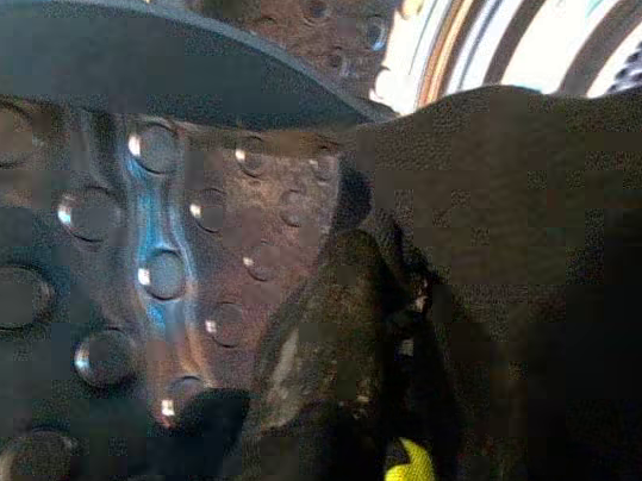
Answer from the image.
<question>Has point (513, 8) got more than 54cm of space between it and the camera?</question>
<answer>no</answer>
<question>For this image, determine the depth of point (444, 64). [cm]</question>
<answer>37.3cm</answer>
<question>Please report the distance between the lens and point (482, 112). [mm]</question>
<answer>70mm</answer>
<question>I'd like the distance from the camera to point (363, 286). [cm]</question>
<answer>7.0cm</answer>
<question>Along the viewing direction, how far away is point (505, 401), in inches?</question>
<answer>2.6in</answer>
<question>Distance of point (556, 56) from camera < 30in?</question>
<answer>yes</answer>
